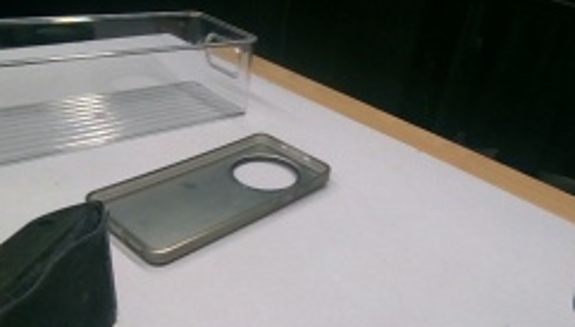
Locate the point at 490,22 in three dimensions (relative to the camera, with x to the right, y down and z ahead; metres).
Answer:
(0.602, -0.416, 1.540)

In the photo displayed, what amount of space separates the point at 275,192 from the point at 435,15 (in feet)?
4.265

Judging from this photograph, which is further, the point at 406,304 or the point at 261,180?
the point at 261,180

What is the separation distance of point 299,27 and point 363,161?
1.295 meters

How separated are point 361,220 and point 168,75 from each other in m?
0.196

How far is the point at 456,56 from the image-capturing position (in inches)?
59.62

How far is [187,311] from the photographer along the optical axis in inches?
10.39

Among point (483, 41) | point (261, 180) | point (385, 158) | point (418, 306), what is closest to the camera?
point (418, 306)

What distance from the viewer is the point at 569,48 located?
1792 millimetres

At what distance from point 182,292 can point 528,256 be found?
0.235 m

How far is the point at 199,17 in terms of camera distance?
524 mm

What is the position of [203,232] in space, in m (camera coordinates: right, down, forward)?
(-0.051, 0.042, 0.316)

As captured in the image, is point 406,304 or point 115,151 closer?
point 406,304

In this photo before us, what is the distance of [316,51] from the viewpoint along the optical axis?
170.9 cm

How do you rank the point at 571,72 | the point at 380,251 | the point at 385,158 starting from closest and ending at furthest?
the point at 380,251 < the point at 385,158 < the point at 571,72

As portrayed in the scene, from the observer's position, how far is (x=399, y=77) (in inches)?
63.86

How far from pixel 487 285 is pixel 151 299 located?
201 mm

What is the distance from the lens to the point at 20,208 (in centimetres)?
32.1

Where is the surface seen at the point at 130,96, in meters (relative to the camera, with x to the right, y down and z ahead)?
(-0.122, -0.052, 0.409)

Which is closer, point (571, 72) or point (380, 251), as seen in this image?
point (380, 251)

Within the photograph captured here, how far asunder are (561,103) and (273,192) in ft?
5.977

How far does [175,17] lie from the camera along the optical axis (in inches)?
20.69

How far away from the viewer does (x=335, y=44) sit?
1682 mm
